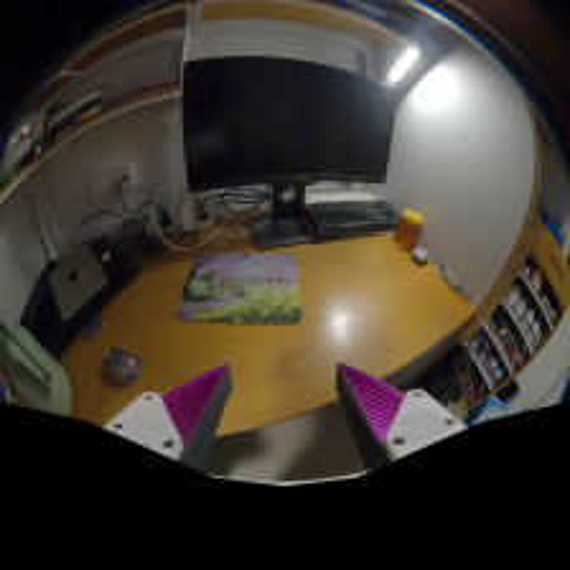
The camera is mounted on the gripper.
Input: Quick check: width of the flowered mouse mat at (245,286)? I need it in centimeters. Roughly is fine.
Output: ~26 cm
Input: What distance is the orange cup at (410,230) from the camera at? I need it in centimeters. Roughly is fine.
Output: ~61 cm
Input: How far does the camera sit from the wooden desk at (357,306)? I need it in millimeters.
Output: ~477 mm
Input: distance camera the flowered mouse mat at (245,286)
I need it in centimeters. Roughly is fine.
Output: ~49 cm
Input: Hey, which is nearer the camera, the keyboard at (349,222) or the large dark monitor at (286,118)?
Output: The large dark monitor
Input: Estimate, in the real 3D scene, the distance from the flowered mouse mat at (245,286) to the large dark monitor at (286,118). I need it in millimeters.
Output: ~392 mm
